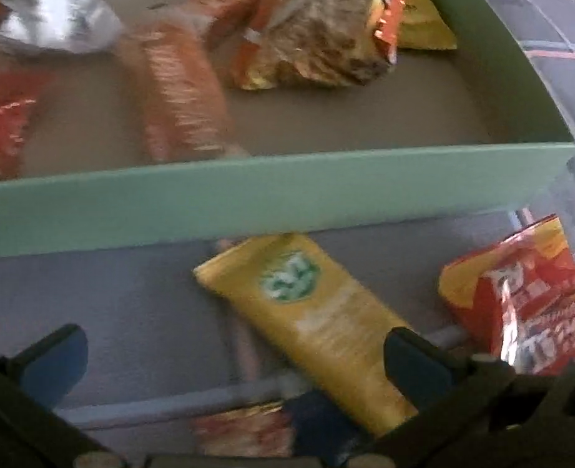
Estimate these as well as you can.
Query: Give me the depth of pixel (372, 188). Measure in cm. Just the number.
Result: 18.6
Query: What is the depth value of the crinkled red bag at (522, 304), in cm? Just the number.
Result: 18.1
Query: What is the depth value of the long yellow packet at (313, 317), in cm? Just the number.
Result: 18.0
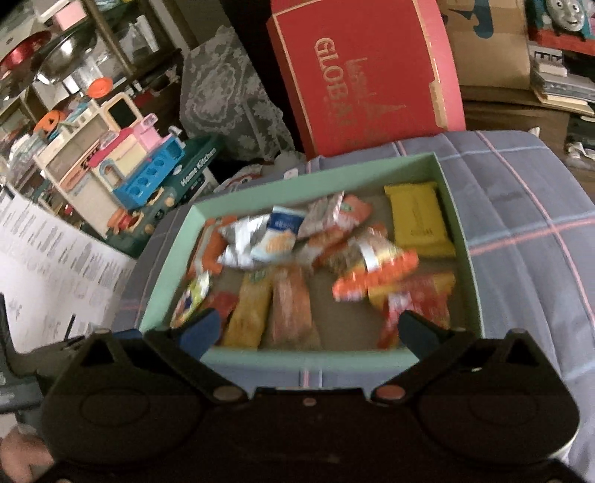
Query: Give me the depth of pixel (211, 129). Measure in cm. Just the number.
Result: 96.8
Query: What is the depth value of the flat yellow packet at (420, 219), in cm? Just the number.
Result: 29.4
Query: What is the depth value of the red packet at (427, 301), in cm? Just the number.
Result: 22.5
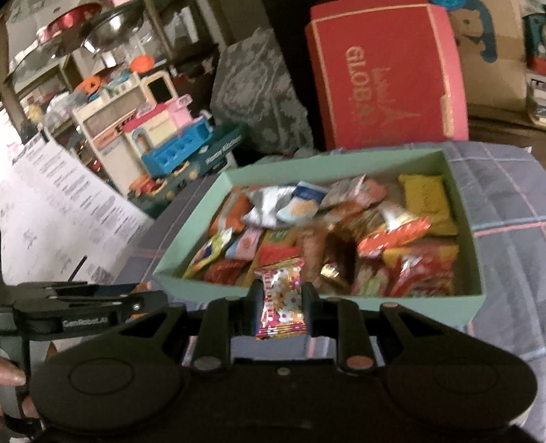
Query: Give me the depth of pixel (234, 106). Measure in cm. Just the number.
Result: 102.6
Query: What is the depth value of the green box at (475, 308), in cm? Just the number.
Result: 16.4
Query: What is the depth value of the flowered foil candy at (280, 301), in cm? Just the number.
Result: 13.7
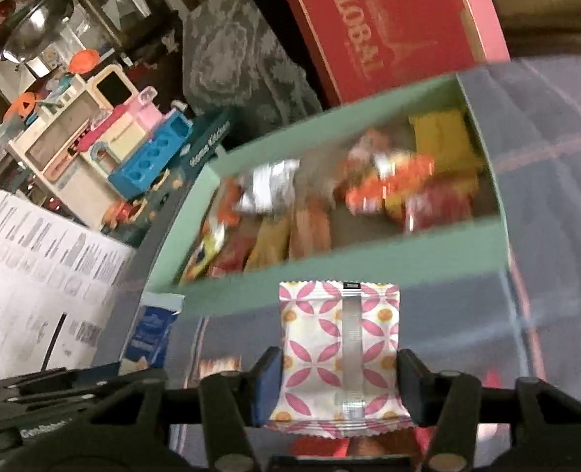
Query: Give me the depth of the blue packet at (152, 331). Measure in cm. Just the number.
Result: 24.1
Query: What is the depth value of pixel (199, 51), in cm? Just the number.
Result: 113.0
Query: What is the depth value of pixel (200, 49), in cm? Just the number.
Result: 112.4
